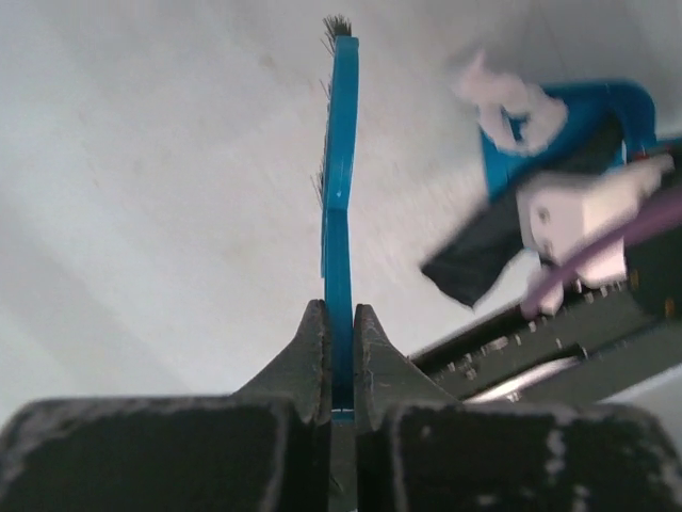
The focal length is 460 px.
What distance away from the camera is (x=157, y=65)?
0.32m

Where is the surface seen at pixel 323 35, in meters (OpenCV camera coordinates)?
(-0.012, -0.149, 0.309)

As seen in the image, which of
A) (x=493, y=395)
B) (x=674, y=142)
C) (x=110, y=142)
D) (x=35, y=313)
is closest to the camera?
(x=674, y=142)

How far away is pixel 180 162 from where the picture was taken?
1.122ft

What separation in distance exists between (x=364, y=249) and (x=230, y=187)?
115mm

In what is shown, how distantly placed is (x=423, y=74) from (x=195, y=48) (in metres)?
0.16

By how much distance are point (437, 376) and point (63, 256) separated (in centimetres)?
33.6

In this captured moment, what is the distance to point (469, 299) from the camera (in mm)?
392

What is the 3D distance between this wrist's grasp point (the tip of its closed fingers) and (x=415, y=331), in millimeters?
268

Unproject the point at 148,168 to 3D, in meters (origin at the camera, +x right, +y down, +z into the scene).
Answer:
(-0.142, -0.065, 0.343)

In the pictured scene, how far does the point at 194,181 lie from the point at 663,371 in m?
0.45

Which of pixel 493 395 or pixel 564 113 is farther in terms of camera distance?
pixel 493 395

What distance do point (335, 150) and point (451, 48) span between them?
202 millimetres

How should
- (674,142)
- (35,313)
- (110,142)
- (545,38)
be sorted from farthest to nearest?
1. (35,313)
2. (110,142)
3. (545,38)
4. (674,142)

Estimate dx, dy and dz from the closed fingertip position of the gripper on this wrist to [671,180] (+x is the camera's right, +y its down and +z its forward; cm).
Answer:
(16.4, -5.6, 7.5)

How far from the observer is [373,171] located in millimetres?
347

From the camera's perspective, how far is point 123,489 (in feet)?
0.10

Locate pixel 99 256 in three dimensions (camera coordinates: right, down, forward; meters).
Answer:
(-0.193, 0.000, 0.371)

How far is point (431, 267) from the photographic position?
0.38 m

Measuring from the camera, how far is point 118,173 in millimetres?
344

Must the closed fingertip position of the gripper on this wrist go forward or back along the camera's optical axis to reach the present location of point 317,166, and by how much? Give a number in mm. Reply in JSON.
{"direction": "forward", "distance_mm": 195}

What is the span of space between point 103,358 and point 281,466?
0.43 meters

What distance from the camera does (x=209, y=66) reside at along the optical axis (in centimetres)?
31.6

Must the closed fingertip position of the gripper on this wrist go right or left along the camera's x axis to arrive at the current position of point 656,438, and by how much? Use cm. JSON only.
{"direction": "right", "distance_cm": 2.0}

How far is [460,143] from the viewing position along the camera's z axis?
0.34 m

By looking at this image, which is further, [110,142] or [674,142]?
[110,142]
